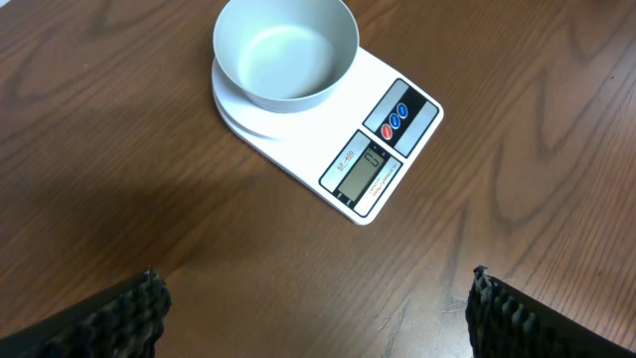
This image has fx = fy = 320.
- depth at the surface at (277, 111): 282mm
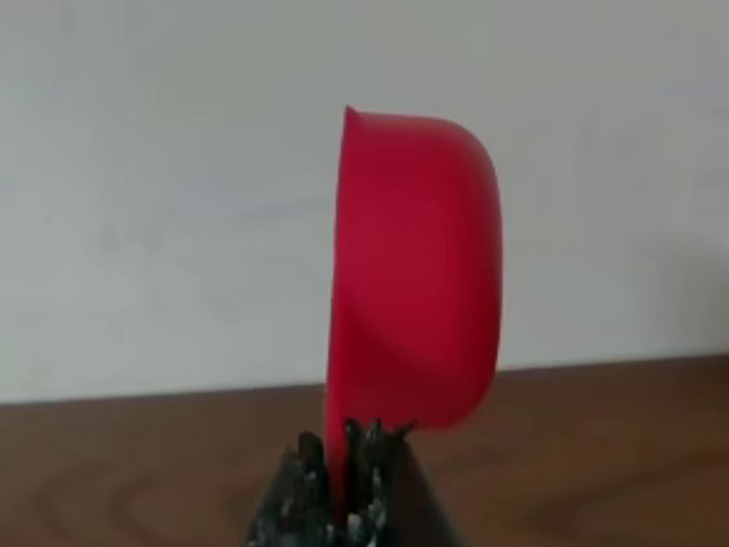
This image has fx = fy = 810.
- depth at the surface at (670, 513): 386mm
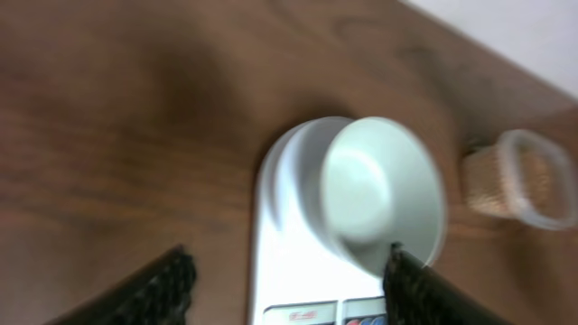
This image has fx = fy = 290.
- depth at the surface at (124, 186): 207mm
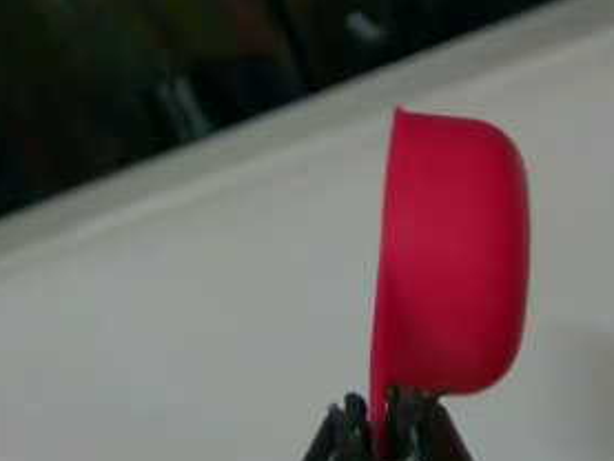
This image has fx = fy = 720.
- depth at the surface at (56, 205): 462mm
